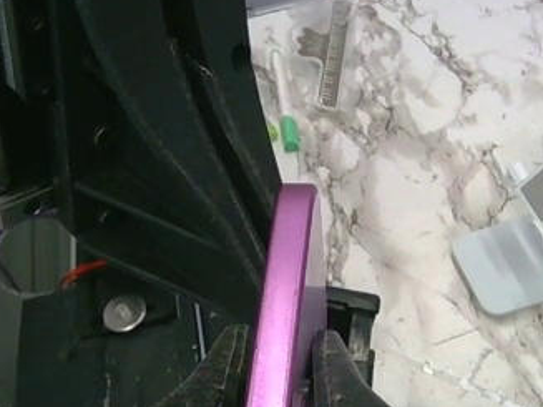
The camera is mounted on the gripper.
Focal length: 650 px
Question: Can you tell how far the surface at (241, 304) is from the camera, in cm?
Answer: 18.5

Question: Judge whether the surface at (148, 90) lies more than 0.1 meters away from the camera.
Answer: Yes

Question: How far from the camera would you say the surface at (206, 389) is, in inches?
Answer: 4.0

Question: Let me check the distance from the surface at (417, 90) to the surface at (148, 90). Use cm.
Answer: 41.6

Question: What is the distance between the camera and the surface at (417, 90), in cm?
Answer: 54.6

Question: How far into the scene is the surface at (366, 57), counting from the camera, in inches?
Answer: 23.1

